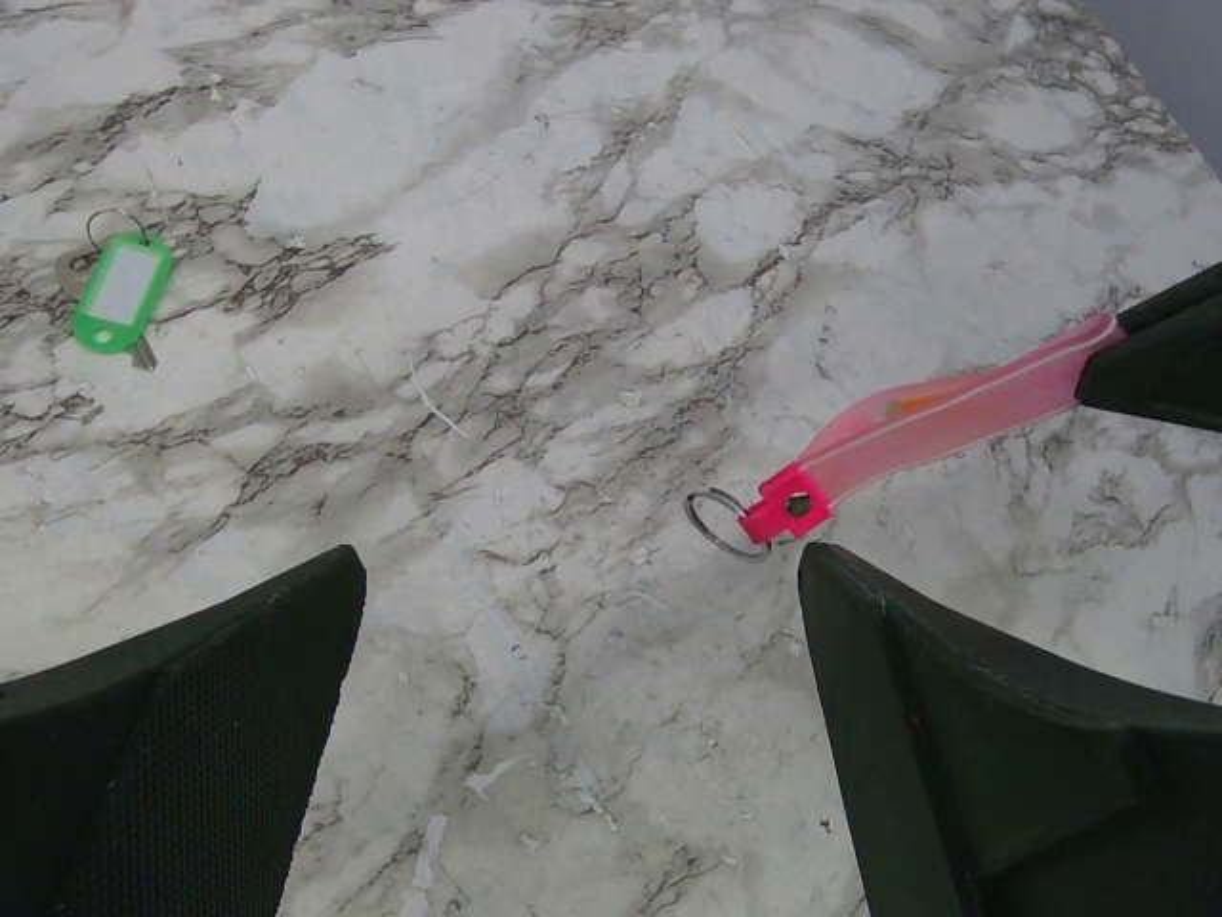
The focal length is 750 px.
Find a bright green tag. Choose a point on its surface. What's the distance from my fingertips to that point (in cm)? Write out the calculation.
Where the fingertips would meet: pixel (581, 562), depth ≈ 14.9 cm
Bright green tag: pixel (125, 287), depth ≈ 26.6 cm
Ahead = object depth − fingertip depth = 26.6 − 14.9 = 11.7 cm
Right of the fingertips ≈ -17.0 cm
Down from the fingertips ≈ -8.3 cm
Distance = √(ahead² + right² + down²) = √(11.7² + (-17.0)² + (-8.3)²) = 22.2 cm
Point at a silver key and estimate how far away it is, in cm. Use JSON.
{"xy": [142, 354], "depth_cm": 26.2}
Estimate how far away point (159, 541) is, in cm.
24.6
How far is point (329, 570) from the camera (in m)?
0.129
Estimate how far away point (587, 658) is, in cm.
27.7
